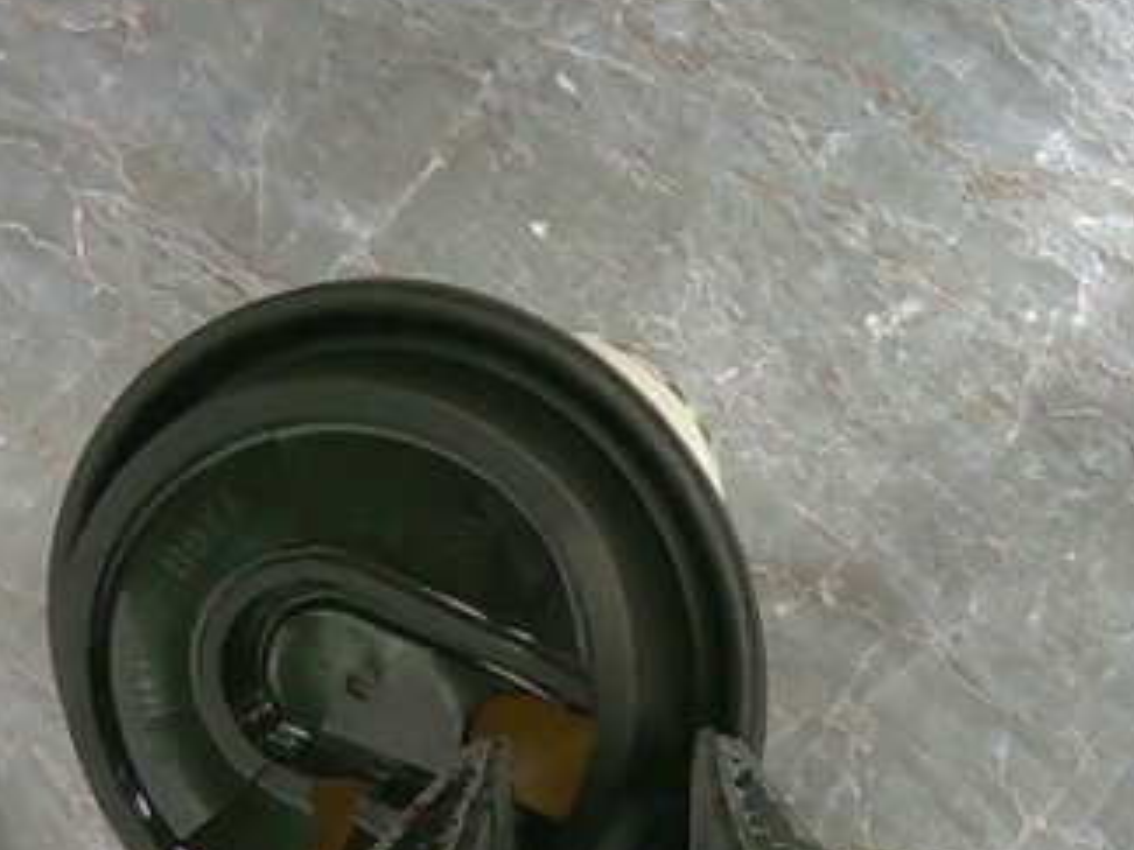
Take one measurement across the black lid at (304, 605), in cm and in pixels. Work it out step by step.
Real size ≈ 8.3 cm
Opposite edges: (55, 551), (762, 706)
Size in pixels = √((762 - 55)² + (706 - 551)²) = 724 px
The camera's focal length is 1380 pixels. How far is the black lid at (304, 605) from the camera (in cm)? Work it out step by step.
Distance from the camera = focal length · real size / size in pixels = 1380 · 8.3 / 724 = 15.8 cm
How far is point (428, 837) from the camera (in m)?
0.11
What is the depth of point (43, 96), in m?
0.26
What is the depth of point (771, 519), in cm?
26.5
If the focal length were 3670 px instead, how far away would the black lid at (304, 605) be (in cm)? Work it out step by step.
Distance from the camera = focal length · real size / size in pixels = 3670 · 8.3 / 724 = 42.1 cm
